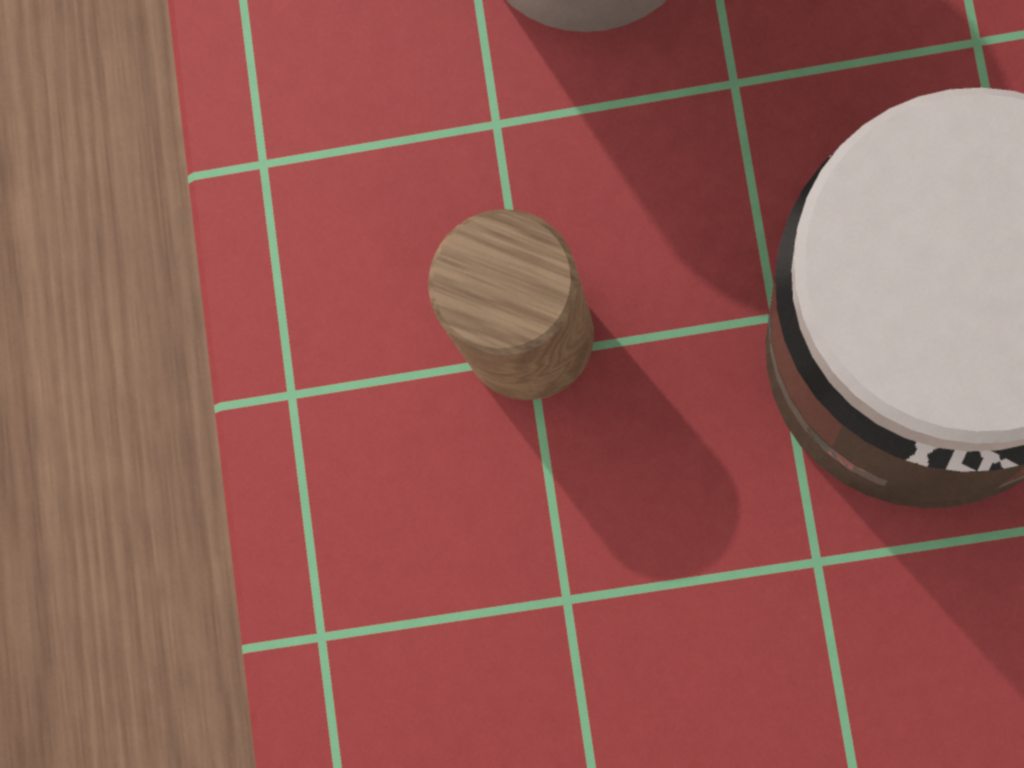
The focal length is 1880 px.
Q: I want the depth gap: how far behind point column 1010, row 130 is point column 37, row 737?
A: 35 in
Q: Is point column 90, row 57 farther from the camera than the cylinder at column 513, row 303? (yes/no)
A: yes
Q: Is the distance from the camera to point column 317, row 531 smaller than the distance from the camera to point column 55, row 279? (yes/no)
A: yes
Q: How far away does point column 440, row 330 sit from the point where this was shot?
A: 18 in
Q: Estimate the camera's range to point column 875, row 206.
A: 14 in
